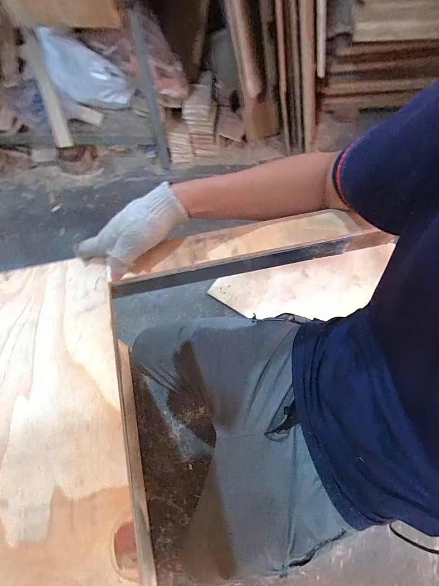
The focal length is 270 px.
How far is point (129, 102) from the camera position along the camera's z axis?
0.959m

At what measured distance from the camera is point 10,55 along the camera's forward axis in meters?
0.970

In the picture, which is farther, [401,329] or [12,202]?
[12,202]

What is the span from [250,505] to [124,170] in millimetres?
1122

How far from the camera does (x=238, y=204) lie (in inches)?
15.39

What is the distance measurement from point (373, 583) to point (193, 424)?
0.550m

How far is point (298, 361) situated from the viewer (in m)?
0.440

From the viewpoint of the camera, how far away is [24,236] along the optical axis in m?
0.963

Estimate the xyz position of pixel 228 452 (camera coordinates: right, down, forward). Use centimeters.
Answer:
(1.7, 29.7, 44.3)

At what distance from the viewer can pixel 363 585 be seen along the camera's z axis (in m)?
0.496

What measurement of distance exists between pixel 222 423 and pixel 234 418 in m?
0.027

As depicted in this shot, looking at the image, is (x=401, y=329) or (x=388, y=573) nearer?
(x=401, y=329)

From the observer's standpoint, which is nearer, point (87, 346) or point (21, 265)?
point (87, 346)

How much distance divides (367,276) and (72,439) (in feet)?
2.817

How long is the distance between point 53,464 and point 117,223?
290 mm

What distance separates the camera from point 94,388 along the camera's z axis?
30.2cm

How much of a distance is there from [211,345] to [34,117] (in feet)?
2.906

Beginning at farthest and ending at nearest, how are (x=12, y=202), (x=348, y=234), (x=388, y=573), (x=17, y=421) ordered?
(x=12, y=202) → (x=388, y=573) → (x=348, y=234) → (x=17, y=421)

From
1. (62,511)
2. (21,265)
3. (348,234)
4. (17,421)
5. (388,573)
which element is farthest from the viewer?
(21,265)

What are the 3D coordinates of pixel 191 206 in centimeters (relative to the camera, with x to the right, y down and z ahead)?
(-3.5, -10.4, 36.9)

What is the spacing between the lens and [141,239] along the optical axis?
332 mm

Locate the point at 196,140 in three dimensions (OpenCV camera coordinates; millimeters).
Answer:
(-79, -516, 1056)

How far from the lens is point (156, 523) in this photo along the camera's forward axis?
56.1 centimetres
